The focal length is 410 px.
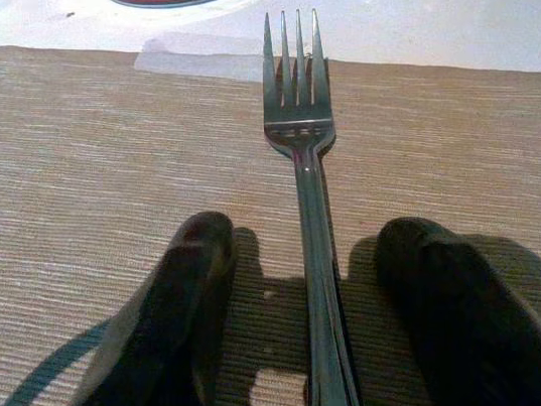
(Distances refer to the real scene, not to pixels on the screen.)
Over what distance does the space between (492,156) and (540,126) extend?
2.6 cm

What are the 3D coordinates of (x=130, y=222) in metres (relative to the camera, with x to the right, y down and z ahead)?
(-0.042, 0.006, 0.123)

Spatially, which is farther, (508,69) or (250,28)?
(250,28)

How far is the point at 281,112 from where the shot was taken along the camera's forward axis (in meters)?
0.153

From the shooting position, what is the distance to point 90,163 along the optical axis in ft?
0.468

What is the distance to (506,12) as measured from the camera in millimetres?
207

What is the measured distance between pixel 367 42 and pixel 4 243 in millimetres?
170

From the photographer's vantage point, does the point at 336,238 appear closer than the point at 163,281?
No

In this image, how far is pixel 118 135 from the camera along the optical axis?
153 millimetres

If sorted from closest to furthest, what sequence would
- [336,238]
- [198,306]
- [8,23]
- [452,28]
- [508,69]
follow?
[198,306]
[336,238]
[508,69]
[452,28]
[8,23]

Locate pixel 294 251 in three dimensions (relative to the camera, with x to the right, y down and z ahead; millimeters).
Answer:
(7, 13, 111)

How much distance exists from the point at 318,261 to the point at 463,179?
56mm

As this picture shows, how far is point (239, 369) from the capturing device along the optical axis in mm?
91

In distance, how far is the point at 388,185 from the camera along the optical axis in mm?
125

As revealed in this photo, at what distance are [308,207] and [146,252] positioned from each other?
0.157 ft

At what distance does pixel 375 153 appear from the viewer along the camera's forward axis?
135 mm

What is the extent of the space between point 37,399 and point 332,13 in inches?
8.51

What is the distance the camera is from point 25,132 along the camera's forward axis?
0.520 ft

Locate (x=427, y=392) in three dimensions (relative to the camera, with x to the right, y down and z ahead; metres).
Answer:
(0.032, 0.039, 0.083)

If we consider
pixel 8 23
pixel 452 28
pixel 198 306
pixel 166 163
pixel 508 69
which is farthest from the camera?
pixel 8 23

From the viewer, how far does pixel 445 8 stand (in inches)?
8.56

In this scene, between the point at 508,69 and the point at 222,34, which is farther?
the point at 222,34

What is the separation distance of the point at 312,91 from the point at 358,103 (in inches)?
0.74
